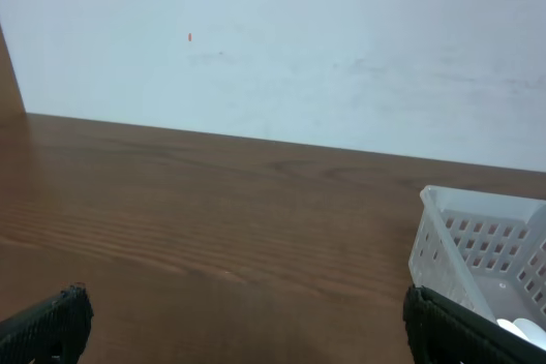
Only counting the approach direction, the white basket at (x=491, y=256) is forward of the fingertip plane by 204 mm.
Relative to the end effector, the white basket falls on the right.
